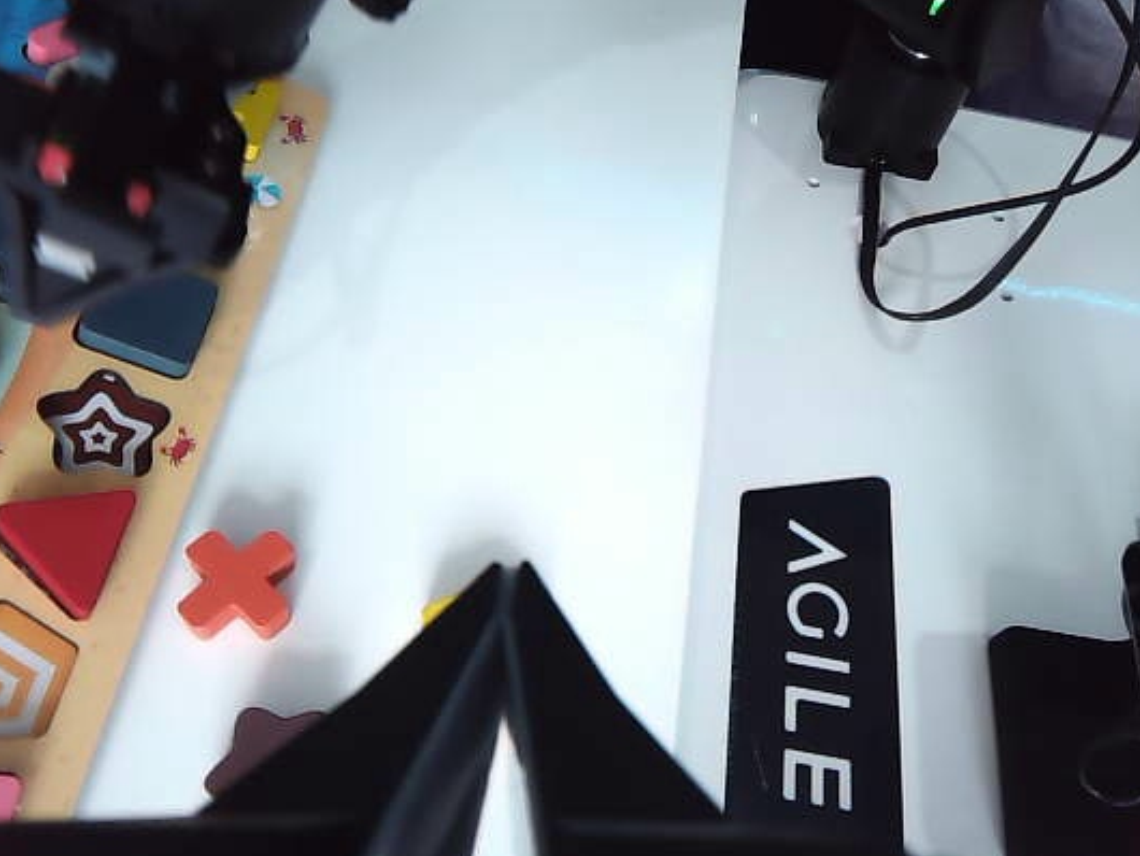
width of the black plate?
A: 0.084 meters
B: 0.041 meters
A
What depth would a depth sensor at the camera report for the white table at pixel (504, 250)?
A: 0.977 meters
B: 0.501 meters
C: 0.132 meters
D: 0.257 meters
B
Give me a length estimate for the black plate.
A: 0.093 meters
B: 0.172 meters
B
